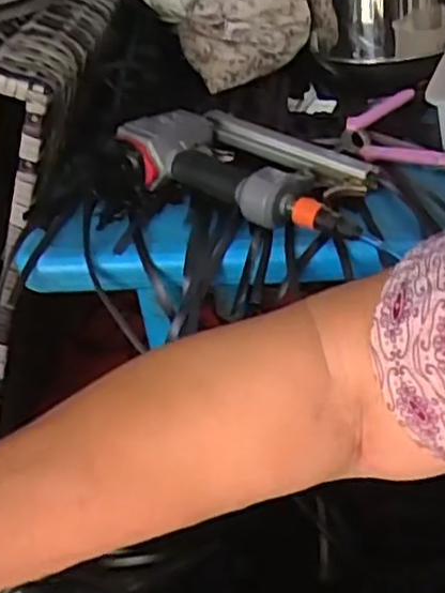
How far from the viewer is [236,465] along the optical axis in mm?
310

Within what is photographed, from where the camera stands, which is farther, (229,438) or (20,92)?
(20,92)

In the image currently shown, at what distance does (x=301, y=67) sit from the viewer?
2.955ft

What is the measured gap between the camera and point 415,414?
0.960 ft

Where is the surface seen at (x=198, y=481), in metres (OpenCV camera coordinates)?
(-0.010, 0.075, 0.305)

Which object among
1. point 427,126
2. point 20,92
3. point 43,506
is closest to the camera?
point 43,506

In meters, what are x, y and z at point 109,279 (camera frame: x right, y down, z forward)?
(-0.105, -0.016, 0.685)

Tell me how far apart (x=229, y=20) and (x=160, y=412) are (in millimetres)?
707

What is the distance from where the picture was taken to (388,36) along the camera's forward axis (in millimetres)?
1013

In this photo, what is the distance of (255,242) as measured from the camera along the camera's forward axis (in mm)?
661

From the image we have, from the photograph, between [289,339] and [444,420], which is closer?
[444,420]

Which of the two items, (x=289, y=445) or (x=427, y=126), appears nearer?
(x=289, y=445)

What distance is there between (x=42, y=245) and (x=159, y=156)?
143mm

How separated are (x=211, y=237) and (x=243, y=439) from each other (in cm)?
38.7

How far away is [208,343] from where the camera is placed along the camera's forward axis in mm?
321

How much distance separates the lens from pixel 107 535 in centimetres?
29.1

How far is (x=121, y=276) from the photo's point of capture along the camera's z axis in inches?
26.92

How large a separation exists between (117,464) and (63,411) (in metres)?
0.034

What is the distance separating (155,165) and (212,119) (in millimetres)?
114

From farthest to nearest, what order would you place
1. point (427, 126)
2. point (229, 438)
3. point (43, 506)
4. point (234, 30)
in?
point (234, 30) > point (427, 126) > point (229, 438) > point (43, 506)

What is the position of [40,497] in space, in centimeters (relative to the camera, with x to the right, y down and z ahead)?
(-6.5, 7.1, 27.1)

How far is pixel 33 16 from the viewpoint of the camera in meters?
0.739

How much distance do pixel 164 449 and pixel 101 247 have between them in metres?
0.426
